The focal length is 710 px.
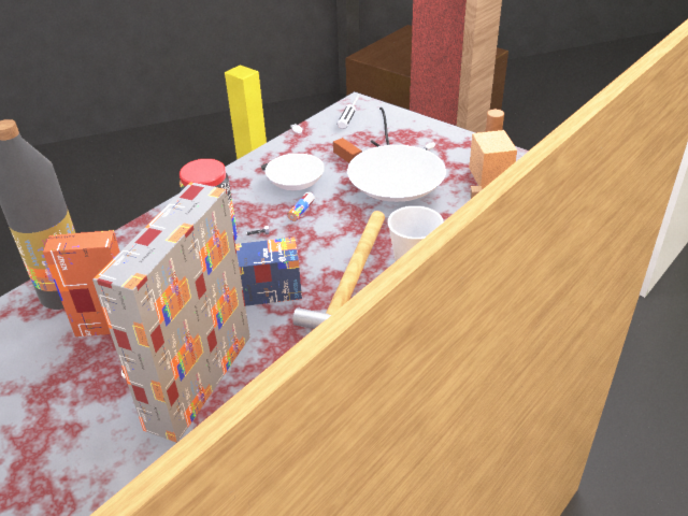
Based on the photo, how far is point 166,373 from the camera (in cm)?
85.0

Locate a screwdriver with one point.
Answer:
(347, 115)

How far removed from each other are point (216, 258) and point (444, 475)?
0.41 m

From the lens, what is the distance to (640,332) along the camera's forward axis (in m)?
2.36

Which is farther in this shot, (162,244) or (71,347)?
(71,347)

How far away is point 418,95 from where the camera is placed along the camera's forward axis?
279.1 centimetres

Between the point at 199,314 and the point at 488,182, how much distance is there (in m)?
0.68

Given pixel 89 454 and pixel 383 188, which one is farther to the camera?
pixel 383 188

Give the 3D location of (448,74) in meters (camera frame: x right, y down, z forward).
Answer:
(0.390, -0.683, 2.648)

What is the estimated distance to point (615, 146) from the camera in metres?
0.93

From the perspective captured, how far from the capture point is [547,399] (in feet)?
3.97

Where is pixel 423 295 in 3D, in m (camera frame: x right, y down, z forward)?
(0.072, 0.034, 0.647)

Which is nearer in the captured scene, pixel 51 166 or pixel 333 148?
pixel 51 166

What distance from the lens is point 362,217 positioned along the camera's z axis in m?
1.29

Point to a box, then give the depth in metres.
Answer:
(77, 274), 0.997 metres

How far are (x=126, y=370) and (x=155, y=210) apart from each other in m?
0.54

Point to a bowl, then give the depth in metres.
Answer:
(396, 172), 1.400 metres

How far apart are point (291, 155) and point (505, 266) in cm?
72.0

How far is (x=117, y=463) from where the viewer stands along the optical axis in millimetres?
894

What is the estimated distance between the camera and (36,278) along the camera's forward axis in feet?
3.57

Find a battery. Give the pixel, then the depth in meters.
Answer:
(301, 206), 1.294 meters
